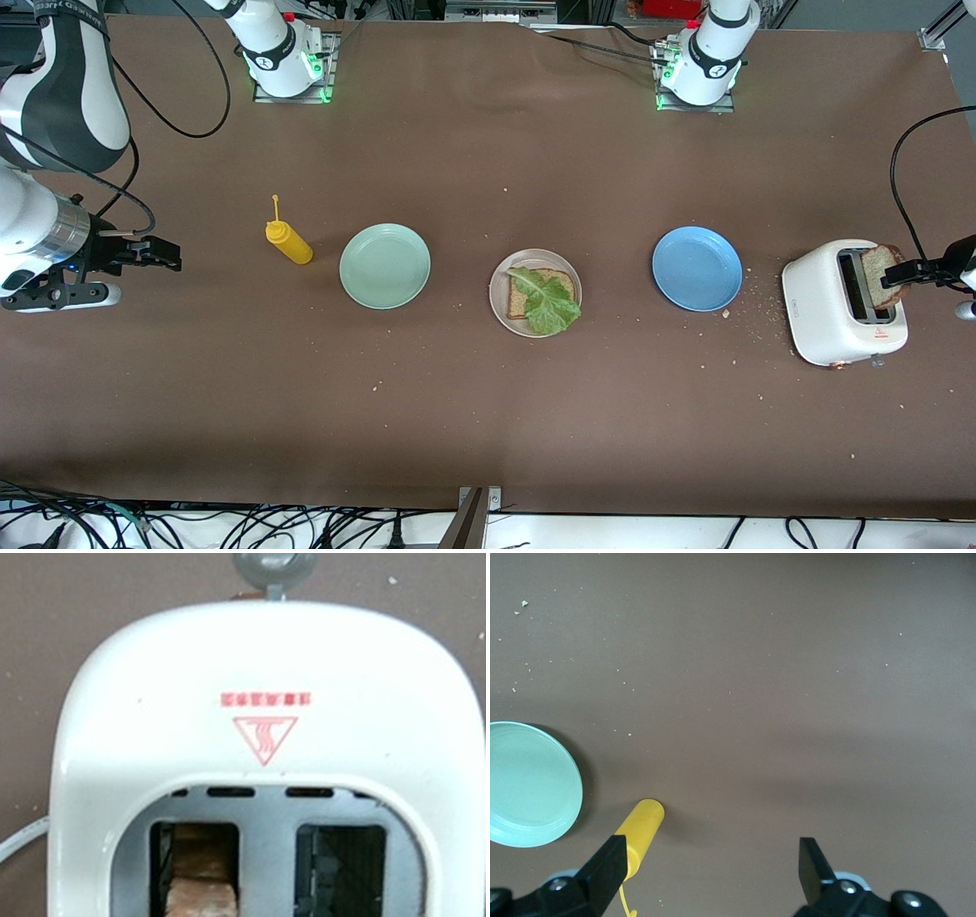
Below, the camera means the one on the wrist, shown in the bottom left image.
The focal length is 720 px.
Let me know the depth of the white toaster near (268, 774). Answer in cm.
Answer: 19.6 centimetres
the spot at (103, 827) further than 40 centimetres from cam
Answer yes or no.
Answer: no
Estimate the distance that separates the white toaster near (268, 774) and the spot at (324, 846). Answer in cm.
Answer: 4.4 centimetres
From this vantage point, how far off is the spot at (189, 597), in cm?
Answer: 35.4 centimetres
Between the spot at (163, 636) and the spot at (393, 820), how far is it, in cm?
Answer: 8.1 centimetres
